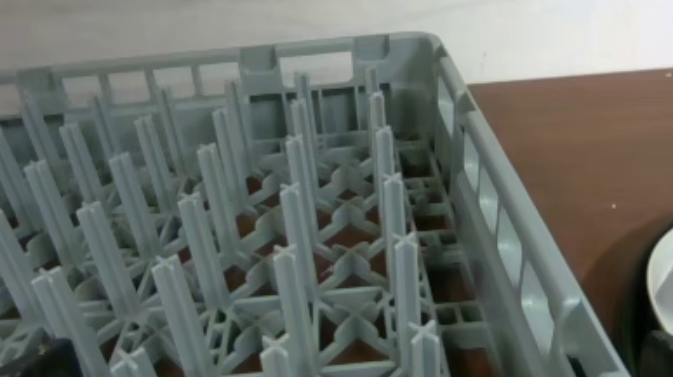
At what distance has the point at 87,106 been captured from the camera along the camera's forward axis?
19.40 inches

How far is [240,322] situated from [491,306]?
0.459 ft

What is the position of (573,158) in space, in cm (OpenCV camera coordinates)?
(20.0, -2.5, 46.6)

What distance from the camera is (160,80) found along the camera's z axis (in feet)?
1.591

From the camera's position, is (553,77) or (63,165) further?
(553,77)

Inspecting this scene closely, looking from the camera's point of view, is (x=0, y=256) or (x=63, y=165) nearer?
(x=0, y=256)

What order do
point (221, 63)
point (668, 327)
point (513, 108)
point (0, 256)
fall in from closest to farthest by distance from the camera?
point (668, 327)
point (0, 256)
point (221, 63)
point (513, 108)

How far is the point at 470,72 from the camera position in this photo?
61.2cm

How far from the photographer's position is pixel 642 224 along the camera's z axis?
0.385 m

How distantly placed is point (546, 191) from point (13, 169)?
432 millimetres

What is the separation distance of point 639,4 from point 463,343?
18.12 inches

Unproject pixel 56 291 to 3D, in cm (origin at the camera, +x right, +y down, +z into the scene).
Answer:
(-12.9, 4.7, 26.8)

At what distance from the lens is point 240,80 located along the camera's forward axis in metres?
0.483

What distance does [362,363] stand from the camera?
0.288 metres

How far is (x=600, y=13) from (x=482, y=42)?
127mm

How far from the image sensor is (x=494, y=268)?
0.278 m

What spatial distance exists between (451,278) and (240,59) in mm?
256

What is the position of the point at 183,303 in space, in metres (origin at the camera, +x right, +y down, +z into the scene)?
(-0.070, 0.052, 0.265)

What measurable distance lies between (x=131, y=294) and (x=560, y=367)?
0.830 feet

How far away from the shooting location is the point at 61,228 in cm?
39.0

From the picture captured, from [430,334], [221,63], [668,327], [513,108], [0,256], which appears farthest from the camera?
[513,108]

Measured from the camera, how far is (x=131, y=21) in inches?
23.15
